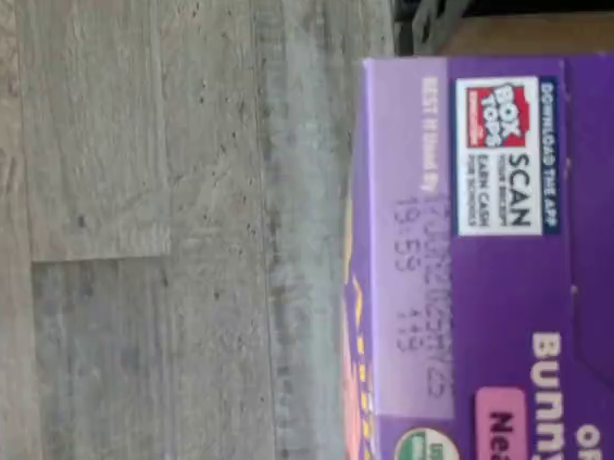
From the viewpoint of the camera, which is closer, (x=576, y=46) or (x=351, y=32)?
(x=576, y=46)

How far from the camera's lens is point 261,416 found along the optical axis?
39.8 centimetres

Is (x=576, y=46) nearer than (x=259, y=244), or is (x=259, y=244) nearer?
(x=576, y=46)

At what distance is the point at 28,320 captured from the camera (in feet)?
1.31

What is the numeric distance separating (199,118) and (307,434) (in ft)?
0.67

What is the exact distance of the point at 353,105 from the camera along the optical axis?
1.317 feet

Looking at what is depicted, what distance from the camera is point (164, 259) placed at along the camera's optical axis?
39.9 cm

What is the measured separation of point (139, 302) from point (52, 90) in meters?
0.14

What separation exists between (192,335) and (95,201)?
0.10m

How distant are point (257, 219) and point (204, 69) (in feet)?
0.31

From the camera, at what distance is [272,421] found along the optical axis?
1.308 ft

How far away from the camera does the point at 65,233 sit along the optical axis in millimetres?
399

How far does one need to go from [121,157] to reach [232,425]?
17.6 cm

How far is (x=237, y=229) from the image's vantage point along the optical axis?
1.312 feet

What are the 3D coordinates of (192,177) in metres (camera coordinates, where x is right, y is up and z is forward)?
(-0.069, 0.032, 0.400)

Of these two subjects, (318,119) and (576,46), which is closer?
(576,46)

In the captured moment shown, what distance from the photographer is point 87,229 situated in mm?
399

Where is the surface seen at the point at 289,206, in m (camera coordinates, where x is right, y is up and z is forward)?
(-0.011, 0.014, 0.400)

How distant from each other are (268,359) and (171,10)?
0.721 feet

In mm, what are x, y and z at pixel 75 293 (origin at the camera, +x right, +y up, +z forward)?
(-140, -39, 399)

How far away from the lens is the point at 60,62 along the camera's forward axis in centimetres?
40.0
